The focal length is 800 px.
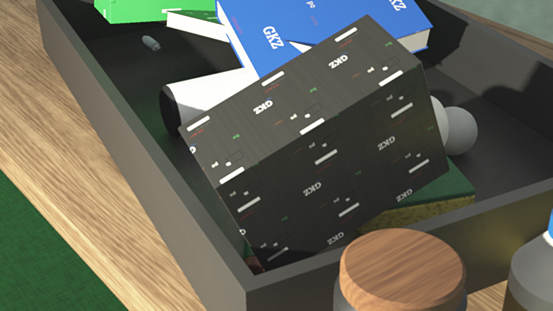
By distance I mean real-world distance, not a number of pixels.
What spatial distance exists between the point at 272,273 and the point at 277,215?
44mm

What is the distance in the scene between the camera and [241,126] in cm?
52.0

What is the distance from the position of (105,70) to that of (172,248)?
358 mm

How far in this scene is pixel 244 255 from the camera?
0.614 metres

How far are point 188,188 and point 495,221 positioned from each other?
22.2cm

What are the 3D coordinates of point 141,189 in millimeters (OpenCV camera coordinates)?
(-116, 29, 684)

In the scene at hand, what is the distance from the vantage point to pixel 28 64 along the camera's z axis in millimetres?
947

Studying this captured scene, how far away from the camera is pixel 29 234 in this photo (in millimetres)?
2155

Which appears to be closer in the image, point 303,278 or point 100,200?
point 303,278

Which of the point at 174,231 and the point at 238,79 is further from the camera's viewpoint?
the point at 238,79

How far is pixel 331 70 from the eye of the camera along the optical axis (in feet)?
1.730

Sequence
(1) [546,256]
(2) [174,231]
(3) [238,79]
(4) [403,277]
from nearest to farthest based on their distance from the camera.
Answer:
1. (4) [403,277]
2. (1) [546,256]
3. (2) [174,231]
4. (3) [238,79]

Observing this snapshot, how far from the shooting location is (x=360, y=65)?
0.521 m

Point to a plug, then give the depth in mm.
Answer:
(151, 43), 966 mm

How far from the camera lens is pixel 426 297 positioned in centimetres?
38.9

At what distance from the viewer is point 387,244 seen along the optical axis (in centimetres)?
42.5

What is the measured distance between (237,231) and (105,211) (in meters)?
0.121

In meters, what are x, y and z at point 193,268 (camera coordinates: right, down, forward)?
(-0.061, 0.083, 0.589)

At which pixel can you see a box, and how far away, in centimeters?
(321,143), 50.9 centimeters
